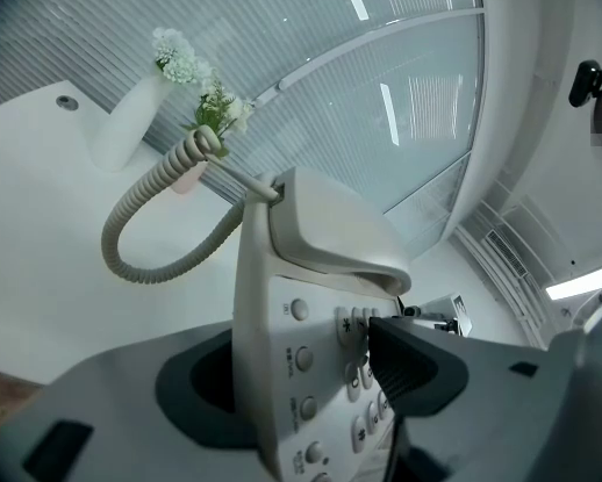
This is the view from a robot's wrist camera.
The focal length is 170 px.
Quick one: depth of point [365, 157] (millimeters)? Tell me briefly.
Looks like 787 mm.
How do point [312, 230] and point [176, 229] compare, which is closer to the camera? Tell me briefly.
Point [312, 230] is closer to the camera.
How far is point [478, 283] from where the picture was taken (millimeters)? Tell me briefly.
Estimated at 2529 mm.
